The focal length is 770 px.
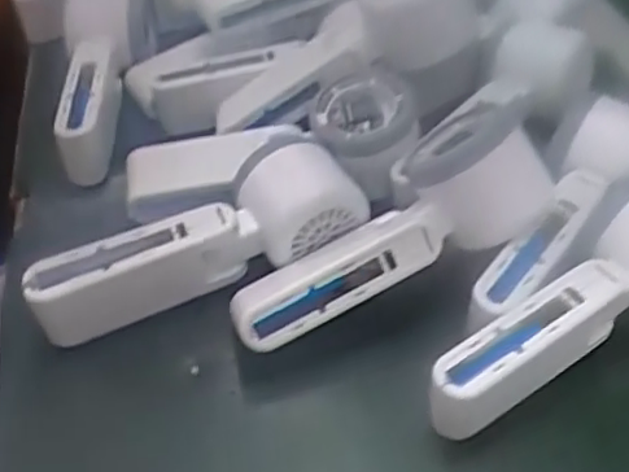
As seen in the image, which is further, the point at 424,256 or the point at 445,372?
the point at 424,256

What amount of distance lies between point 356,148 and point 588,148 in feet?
0.405

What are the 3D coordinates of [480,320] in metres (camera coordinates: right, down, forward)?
(0.073, 0.037, 0.338)

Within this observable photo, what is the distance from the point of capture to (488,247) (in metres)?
0.378

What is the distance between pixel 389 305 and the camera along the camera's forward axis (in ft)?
1.209

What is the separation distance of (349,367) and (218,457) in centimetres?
7.2

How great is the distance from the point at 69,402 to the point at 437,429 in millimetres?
173

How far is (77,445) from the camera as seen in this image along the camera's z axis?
0.351 m

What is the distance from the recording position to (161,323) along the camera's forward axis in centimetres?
38.8

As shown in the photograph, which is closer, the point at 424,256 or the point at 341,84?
the point at 424,256

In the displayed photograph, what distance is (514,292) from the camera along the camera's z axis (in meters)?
0.347

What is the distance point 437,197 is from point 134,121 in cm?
24.2

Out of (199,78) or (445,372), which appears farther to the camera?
(199,78)

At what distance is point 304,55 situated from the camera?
44.5 centimetres

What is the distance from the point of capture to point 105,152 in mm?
532

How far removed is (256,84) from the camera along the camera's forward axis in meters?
0.471

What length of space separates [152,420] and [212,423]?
0.091 ft

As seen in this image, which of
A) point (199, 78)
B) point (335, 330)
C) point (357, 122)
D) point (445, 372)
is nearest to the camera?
point (445, 372)

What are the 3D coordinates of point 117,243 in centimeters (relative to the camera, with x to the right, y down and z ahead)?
(-9.5, 0.3, 37.7)

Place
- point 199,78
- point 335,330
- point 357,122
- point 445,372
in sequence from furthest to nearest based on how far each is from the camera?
1. point 199,78
2. point 357,122
3. point 335,330
4. point 445,372

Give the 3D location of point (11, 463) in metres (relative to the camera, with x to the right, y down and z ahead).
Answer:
(-0.133, 0.100, 0.341)

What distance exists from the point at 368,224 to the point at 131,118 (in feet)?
0.683

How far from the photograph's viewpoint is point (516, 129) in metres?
0.357
